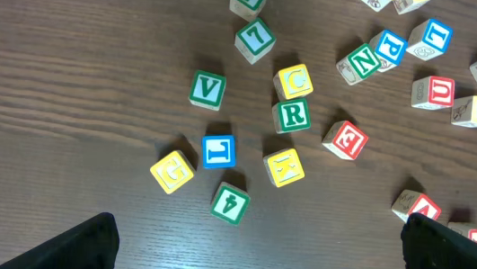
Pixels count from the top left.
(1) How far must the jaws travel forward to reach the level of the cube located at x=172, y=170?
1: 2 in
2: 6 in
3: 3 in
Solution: 2: 6 in
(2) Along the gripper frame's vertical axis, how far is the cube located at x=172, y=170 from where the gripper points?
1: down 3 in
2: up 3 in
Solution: 1: down 3 in
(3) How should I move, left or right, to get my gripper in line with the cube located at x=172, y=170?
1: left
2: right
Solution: 1: left
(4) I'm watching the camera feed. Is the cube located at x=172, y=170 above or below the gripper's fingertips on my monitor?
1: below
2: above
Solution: 2: above
